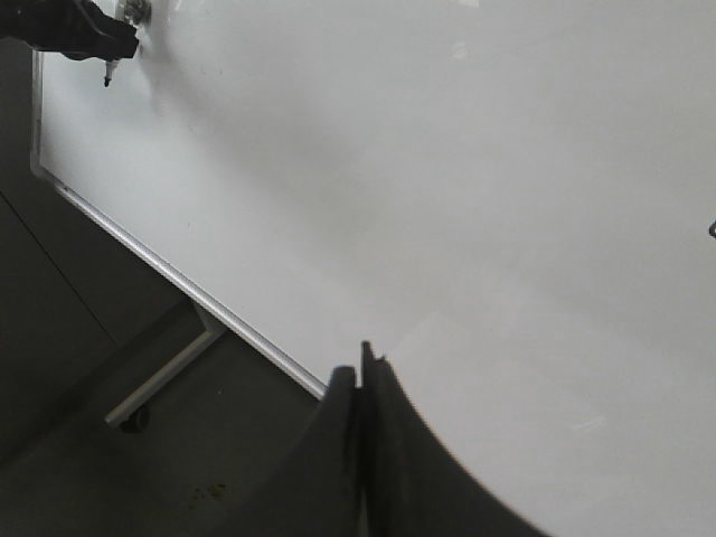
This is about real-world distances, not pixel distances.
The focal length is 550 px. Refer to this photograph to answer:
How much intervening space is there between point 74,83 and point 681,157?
0.627 metres

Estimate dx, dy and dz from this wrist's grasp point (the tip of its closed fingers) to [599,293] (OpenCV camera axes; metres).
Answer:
(0.146, -0.009, 0.221)

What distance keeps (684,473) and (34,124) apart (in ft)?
2.606

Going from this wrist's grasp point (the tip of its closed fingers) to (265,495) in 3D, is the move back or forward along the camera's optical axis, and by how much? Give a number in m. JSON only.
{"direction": "back", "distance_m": 0.046}

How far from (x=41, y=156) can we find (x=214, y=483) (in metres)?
0.777

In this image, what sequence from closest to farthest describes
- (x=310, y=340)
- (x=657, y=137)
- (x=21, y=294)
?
(x=657, y=137)
(x=310, y=340)
(x=21, y=294)

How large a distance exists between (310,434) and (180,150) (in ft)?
1.705

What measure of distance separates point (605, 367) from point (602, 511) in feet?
0.324

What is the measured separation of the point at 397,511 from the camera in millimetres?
67

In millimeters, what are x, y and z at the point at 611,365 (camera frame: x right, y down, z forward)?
(158, 67, 341)

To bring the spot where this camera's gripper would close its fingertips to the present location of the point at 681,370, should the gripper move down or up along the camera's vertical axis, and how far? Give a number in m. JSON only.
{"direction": "down", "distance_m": 0.034}

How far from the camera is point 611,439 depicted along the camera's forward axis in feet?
1.144

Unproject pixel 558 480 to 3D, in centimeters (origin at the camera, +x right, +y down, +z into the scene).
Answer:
(13.8, 15.2, 37.6)

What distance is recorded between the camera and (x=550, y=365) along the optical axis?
1.196 feet

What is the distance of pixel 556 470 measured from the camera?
0.376 m

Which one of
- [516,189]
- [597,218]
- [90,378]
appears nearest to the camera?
[597,218]

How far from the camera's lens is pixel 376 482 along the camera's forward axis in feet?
0.276

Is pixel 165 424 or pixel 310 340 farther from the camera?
pixel 165 424

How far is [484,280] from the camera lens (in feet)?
1.256

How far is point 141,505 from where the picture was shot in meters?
1.176

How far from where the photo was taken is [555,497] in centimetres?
38.0

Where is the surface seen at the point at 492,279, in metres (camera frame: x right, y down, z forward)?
(0.095, 0.016, 0.379)

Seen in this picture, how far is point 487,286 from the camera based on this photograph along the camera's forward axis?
38.3cm

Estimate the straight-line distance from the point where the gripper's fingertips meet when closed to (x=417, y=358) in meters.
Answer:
0.322

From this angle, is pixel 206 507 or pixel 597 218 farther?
pixel 206 507

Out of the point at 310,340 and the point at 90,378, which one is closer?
the point at 310,340

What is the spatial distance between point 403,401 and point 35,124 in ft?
2.591
